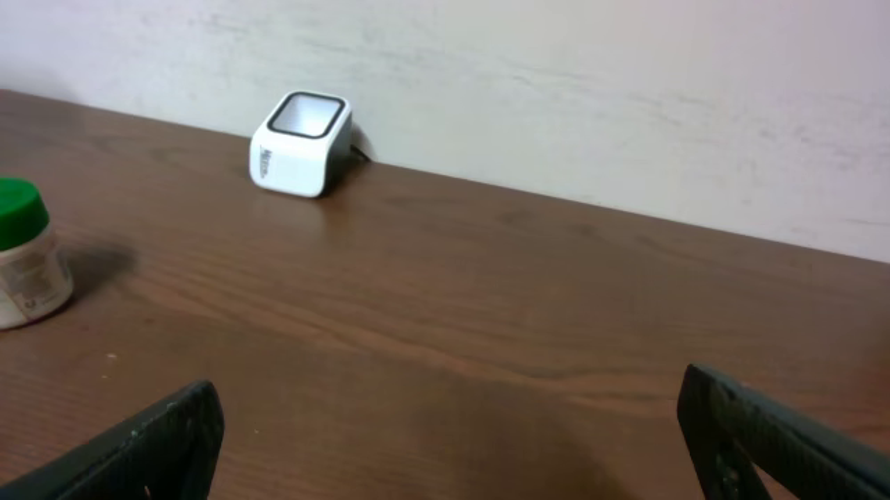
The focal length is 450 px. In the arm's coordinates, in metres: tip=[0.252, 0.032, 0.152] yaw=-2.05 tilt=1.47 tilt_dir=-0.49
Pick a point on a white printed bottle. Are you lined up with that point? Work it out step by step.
White printed bottle: at (35, 278)
Where the gripper would land, going straight down: below the image
Error right in the image ≈ -0.250 m
Error up in the image ≈ 0.174 m
Image right, in the arm's axes = (cos(yaw), sin(yaw)) = (cos(-2.05), sin(-2.05)) = (-0.461, -0.887)
Image up, in the arm's axes = (-sin(yaw), cos(yaw)) = (0.887, -0.461)
Move = error right · image right + error up · image up = -0.250 · (-0.461, -0.887) + 0.174 · (0.887, -0.461) = (0.270, 0.142) m
Goal = tip + move = (0.252, 0.032) + (0.270, 0.142) = (0.522, 0.174) m
Distance to move = √(0.270² + 0.142²) = 0.305 m
Lined up (within 0.02 m)? 0.305 ≥ 0.02, so no
